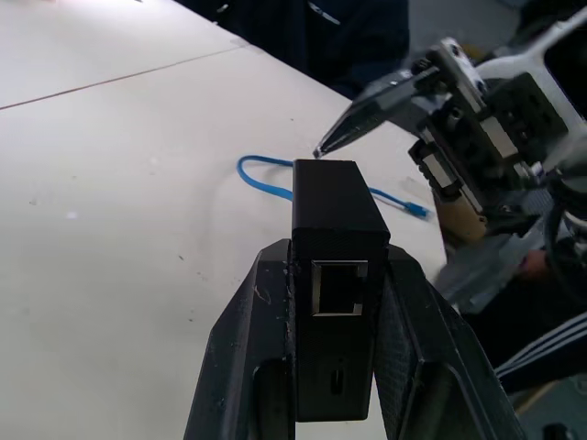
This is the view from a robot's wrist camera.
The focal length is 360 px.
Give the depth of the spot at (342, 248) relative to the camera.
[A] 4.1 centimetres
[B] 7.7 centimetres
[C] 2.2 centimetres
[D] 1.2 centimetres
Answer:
[B] 7.7 centimetres
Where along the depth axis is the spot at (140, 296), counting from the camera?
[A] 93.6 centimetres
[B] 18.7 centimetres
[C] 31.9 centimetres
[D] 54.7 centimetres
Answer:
[B] 18.7 centimetres
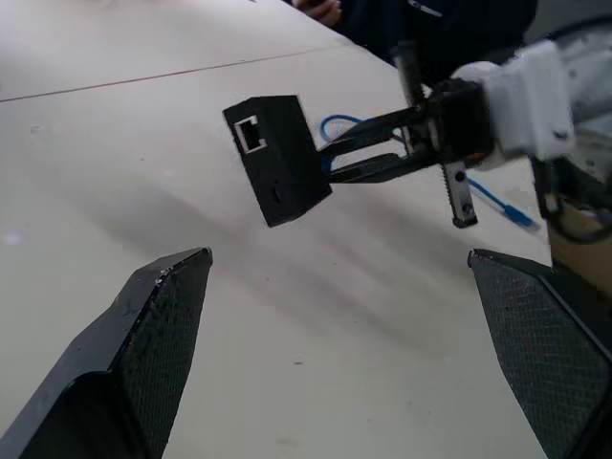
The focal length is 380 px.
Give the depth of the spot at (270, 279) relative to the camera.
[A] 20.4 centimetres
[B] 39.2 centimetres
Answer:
[A] 20.4 centimetres
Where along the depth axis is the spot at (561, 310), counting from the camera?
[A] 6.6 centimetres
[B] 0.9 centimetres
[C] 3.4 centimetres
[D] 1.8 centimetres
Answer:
[A] 6.6 centimetres
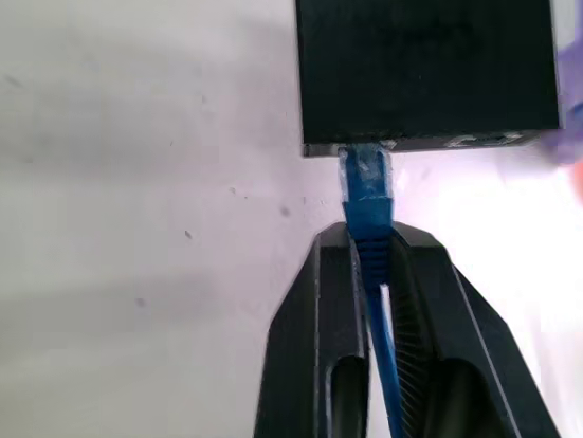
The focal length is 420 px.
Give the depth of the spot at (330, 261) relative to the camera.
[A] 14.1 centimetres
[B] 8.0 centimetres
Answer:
[B] 8.0 centimetres
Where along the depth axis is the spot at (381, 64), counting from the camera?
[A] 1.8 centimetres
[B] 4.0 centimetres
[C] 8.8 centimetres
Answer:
[C] 8.8 centimetres
